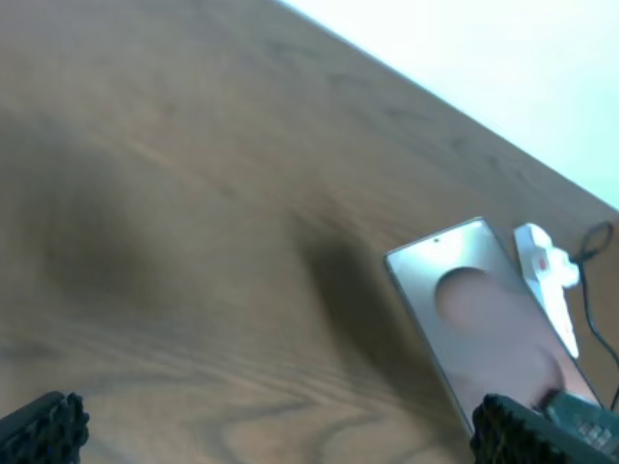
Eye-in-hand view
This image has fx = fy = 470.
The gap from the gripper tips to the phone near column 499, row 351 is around 9 inches.
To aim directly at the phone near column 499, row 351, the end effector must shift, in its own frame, down.
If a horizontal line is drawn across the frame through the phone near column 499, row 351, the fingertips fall below it.
